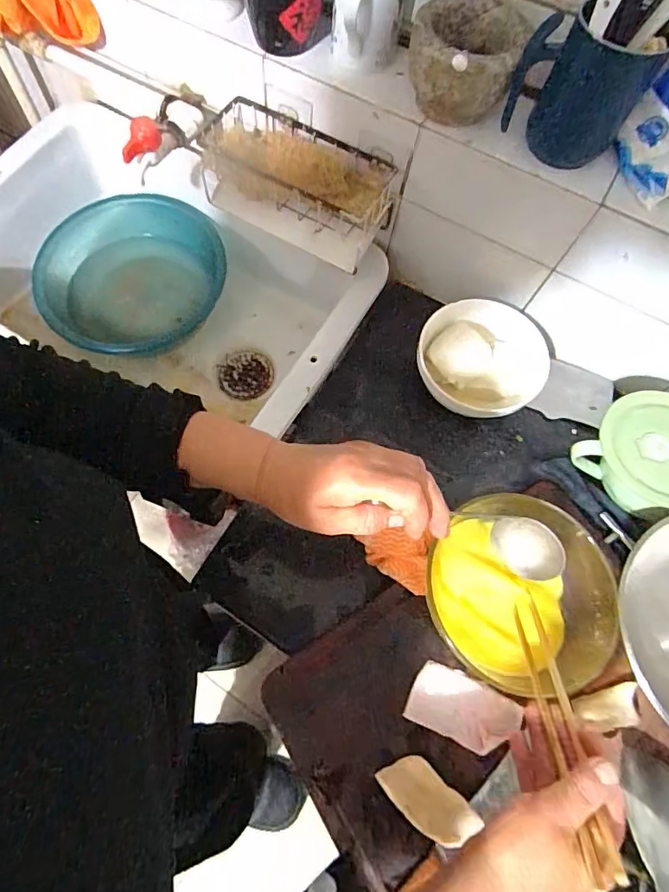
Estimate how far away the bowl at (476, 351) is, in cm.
63.7
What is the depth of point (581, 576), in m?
0.443
